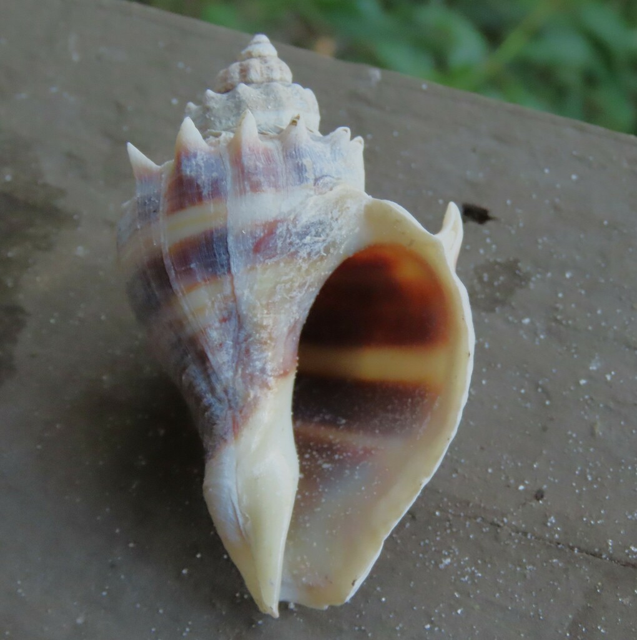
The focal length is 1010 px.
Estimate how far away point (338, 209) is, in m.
0.176
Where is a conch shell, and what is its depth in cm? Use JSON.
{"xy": [297, 330], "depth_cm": 18.1}
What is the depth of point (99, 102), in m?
0.234
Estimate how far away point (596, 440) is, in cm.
20.9
